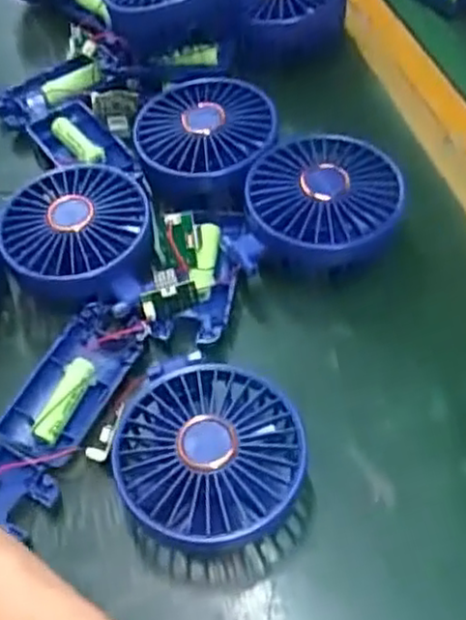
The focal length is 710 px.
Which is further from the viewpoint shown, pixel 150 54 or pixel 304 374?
pixel 150 54

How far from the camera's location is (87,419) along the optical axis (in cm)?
36.2

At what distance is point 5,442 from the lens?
349 millimetres

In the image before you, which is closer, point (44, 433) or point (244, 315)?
point (44, 433)

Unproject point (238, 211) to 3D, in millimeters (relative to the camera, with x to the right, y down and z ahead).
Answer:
(3, -59, 436)

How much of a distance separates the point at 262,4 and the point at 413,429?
1.027ft

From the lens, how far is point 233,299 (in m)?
0.403

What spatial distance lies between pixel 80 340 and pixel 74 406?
4.5cm

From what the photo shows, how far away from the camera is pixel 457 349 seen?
379 mm

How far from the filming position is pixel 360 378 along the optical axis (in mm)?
374

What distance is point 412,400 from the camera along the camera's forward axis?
0.364 metres

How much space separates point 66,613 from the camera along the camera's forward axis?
253 millimetres

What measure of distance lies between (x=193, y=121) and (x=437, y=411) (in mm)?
221

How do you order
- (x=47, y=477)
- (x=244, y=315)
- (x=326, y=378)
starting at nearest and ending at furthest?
(x=47, y=477) < (x=326, y=378) < (x=244, y=315)

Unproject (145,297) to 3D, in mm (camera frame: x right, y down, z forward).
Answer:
(-47, -6, 383)

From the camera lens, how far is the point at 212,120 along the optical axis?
43.7 cm

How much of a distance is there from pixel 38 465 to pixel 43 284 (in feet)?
0.341

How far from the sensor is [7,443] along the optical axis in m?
0.350

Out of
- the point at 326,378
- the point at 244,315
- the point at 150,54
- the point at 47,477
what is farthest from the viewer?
the point at 150,54

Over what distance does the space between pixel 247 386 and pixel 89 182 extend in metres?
0.174

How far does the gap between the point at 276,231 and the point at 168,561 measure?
7.04 inches

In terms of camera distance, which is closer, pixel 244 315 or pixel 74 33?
pixel 244 315

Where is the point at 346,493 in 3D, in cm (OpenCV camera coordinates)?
(5.5, 8.8, 33.9)
